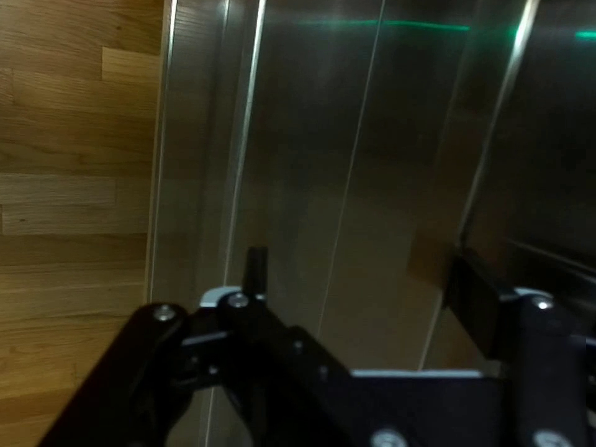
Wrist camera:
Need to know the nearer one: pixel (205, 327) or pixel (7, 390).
pixel (205, 327)

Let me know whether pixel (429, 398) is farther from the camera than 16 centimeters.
no

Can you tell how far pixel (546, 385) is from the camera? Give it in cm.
roughly 8.6 centimeters

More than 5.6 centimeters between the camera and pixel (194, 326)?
yes

